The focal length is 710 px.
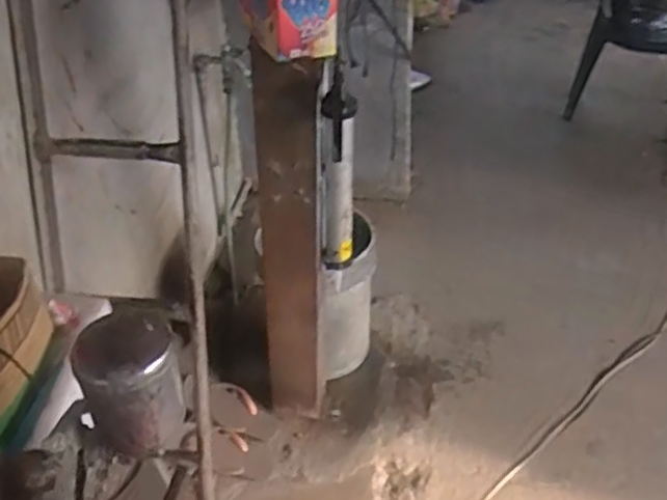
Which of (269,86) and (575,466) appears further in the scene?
(575,466)

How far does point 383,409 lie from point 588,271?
1060 millimetres

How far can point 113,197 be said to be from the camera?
1.616 metres

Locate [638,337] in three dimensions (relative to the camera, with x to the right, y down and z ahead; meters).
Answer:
(0.929, 0.268, 2.176)

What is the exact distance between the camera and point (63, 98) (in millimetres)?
1361

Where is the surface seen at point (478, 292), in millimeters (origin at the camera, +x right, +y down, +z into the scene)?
(492, 143, 2426)

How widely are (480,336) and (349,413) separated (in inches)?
20.51

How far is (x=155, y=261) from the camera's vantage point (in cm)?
187.7

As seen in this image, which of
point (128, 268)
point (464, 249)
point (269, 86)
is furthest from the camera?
point (464, 249)

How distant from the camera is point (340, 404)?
1.932 m

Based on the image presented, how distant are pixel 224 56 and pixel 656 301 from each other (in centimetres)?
157.7

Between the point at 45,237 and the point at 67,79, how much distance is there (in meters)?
0.321

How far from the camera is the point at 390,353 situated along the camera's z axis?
82.39 inches

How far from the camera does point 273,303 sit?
1643mm

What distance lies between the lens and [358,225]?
1754mm

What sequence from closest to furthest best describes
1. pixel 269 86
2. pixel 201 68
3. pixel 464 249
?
1. pixel 269 86
2. pixel 201 68
3. pixel 464 249

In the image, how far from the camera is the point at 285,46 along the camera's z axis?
44.43 inches

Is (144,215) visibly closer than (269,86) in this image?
No

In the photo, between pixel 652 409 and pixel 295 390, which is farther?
pixel 652 409

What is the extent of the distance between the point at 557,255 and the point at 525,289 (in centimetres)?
30.6

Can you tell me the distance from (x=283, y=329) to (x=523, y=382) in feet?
2.480

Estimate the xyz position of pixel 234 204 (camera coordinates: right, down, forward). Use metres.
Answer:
(-0.375, -0.171, 2.698)

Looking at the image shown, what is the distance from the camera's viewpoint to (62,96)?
1357 millimetres
